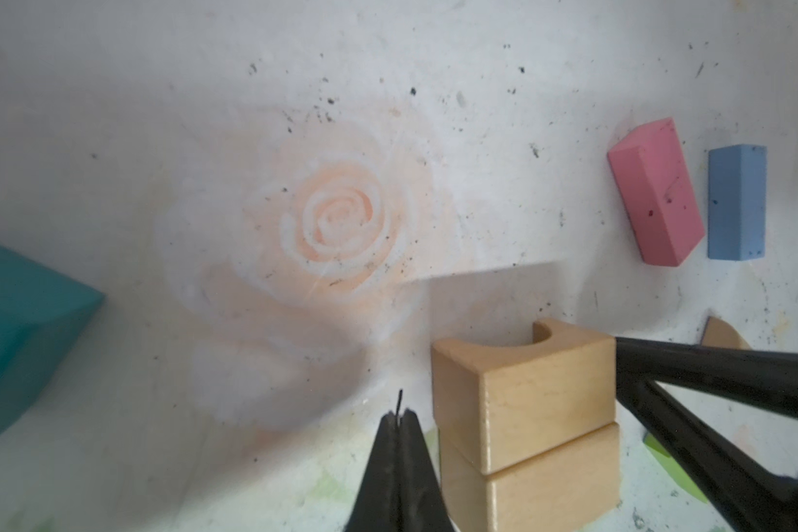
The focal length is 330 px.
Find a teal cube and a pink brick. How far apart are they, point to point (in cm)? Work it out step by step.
Teal cube: pixel (15, 313), depth ≈ 5.5 cm
Pink brick: pixel (646, 157), depth ≈ 14.4 cm
Difference in the image plane ≈ 18.0 cm
Depth difference = 14.4 − 5.5 = 8.9 cm
Straight-line distance = √(difference in the image plane² + depth difference²) = √(18.0² + 8.9²) = 20.1 cm
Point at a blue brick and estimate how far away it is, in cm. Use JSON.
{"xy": [740, 162], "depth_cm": 17.8}
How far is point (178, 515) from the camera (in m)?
0.090
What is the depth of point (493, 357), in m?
0.105
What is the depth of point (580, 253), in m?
0.150
